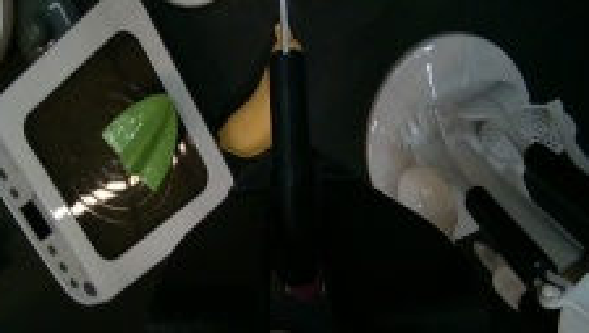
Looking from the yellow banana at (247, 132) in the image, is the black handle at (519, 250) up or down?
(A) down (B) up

(A) down

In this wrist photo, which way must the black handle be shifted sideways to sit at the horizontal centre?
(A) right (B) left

(B) left

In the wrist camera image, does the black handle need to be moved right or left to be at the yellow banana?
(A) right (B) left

(B) left

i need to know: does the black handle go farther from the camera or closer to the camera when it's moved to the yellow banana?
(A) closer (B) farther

(B) farther

